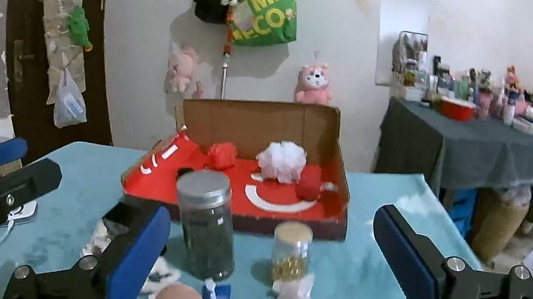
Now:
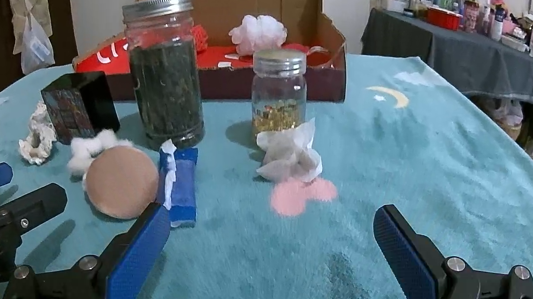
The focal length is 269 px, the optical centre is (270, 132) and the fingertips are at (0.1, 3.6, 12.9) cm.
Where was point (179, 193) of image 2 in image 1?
out of view
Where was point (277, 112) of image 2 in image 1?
[289, 265]
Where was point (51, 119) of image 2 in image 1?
[109, 236]
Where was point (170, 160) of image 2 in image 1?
[212, 296]
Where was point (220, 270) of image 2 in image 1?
out of view
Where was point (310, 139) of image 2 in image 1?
[309, 290]
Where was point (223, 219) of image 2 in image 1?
out of view
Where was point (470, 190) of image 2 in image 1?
out of view
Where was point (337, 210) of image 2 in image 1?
out of view
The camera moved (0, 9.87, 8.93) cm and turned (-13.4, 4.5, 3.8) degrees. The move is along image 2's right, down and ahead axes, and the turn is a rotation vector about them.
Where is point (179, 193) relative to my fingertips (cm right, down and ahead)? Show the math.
In image 1: out of view, so can't triangulate
Depth by eye ≈ 16.0 cm
Right of the camera ≈ -5.7 cm
Down from the camera ≈ 3.8 cm
Offset = (right, down, depth) - fingertips = (-5.7, 3.8, 16.0) - (0.1, 3.6, 12.9) = (-5.8, 0.2, 3.1) cm
Between the fingers? no
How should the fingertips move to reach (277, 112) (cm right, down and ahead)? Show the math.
In image 1: (289, 265)
Lens distortion: too large to triangulate
Depth by eye ≈ 20.0 cm
Right of the camera = (x - centre x) · depth / focal length = (277 - 270) · 20.0 / 269 = 0.5 cm
Down from the camera = (y - centre y) · depth / focal length = (112 - 132) · 20.0 / 269 = -1.5 cm
Offset = (right, down, depth) - fingertips = (0.5, -1.5, 20.0) - (0.1, 3.6, 12.9) = (0.4, -5.1, 7.1) cm
Between the fingers? no
